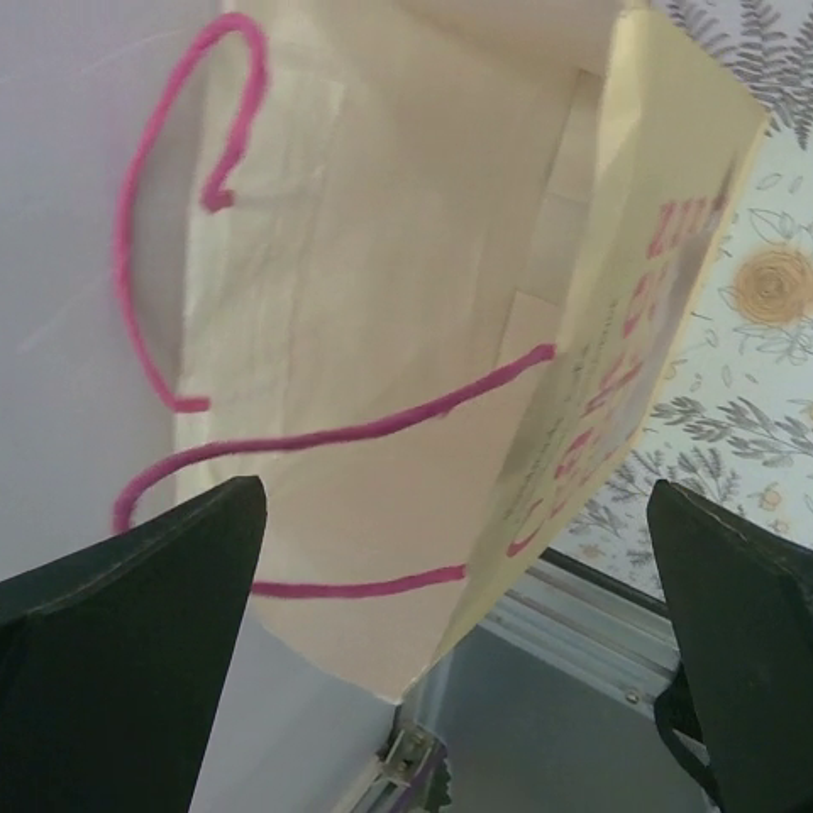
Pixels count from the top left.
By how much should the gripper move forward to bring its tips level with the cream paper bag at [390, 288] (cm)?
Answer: ~17.3 centimeters
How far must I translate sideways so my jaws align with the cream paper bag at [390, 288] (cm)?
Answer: left: 3.5 centimeters
